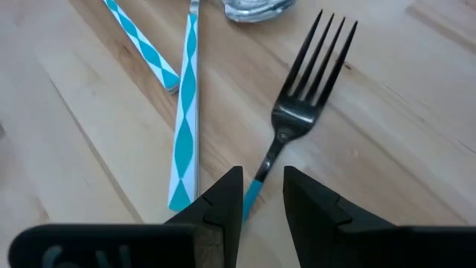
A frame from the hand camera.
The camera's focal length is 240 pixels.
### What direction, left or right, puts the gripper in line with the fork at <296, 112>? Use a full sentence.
Compared with the jaws, the fork at <296, 112> is off to the right.

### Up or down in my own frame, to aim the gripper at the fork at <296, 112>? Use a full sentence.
To aim directly at the fork at <296, 112>, the end effector must shift, in its own frame, up.

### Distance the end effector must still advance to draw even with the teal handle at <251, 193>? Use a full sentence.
For the fingertips to be even with the teal handle at <251, 193>, the arm must advance 1.1 centimetres.

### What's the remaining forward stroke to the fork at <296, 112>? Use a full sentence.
Only counting the approach direction, the fork at <296, 112> is forward of the fingertip plane by 3.2 centimetres.

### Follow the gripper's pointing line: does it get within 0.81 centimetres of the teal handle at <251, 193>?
nope

